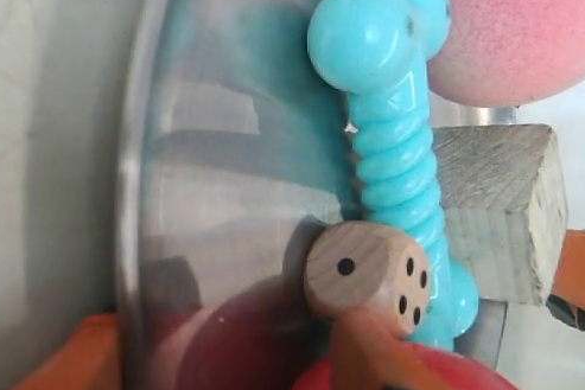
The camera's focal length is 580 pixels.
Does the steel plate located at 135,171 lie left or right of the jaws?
Left.

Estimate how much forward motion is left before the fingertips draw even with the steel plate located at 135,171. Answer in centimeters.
1.4 cm.

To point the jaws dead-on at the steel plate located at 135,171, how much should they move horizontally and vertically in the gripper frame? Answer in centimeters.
2.2 cm to the left / 3.4 cm up.

